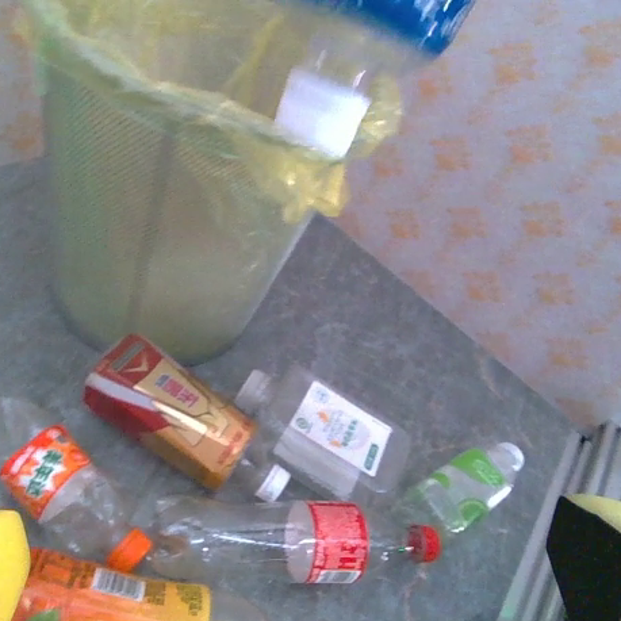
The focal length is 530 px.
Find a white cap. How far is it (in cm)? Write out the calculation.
Pixel: (278, 479)
Edges: (264, 499), (283, 468)
Size in the image = √((283 - 264)² + (499 - 468)²) = 36 px
Physical size ≈ 2.9 cm
Depth = focal length × physical size / size in the image = 530 × 2.9 / 36 = 42.7 cm
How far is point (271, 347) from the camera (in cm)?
58.5
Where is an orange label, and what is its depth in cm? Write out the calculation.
Pixel: (39, 467)
Edges: (23, 446), (61, 485)
Size in the image = √((61 - 23)² + (485 - 446)²) = 54 px
Physical size ≈ 3.9 cm
Depth = focal length × physical size / size in the image = 530 × 3.9 / 54 = 38.3 cm
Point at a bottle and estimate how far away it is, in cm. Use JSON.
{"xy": [22, 447], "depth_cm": 37.1}
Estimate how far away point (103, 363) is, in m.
0.426
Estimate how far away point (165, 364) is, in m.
0.443
